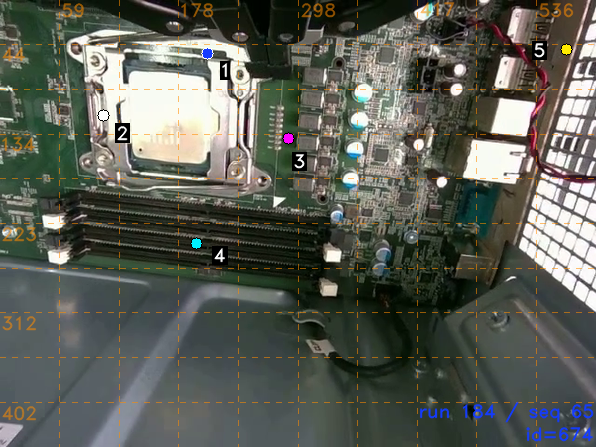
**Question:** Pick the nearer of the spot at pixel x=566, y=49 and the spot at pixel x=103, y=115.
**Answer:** spot at pixel x=566, y=49

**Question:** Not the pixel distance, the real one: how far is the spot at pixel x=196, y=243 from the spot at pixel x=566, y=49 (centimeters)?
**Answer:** 19

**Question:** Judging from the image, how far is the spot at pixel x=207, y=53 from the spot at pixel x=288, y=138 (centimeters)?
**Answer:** 5

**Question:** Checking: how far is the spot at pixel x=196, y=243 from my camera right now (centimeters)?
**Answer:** 20

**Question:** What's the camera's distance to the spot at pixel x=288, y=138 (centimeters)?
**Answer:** 18

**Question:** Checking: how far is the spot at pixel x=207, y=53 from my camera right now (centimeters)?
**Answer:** 17

